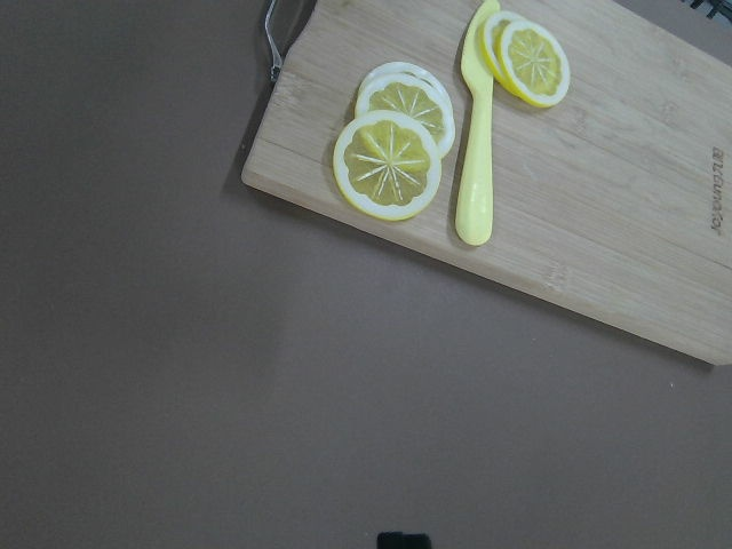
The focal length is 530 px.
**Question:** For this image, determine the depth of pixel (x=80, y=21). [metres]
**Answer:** Roughly 0.275 m from the viewpoint.

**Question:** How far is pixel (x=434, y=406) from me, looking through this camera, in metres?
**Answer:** I'd say 0.285 m.

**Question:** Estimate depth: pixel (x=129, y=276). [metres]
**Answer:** About 0.252 m.

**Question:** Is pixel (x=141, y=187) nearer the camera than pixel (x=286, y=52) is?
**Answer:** Yep

